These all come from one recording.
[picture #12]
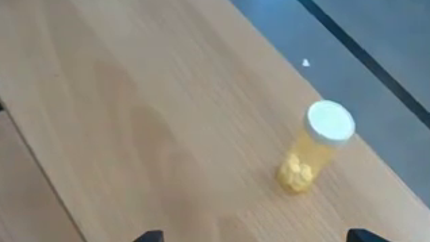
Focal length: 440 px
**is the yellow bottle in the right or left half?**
Right.

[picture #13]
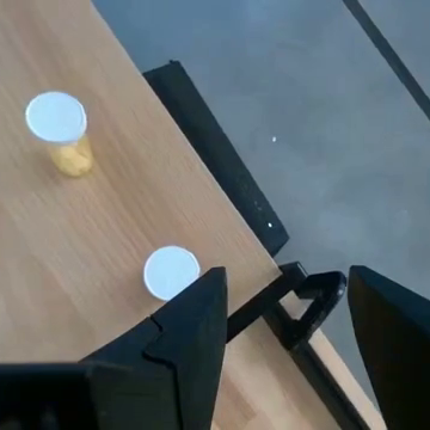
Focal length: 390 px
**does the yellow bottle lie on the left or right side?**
Left.

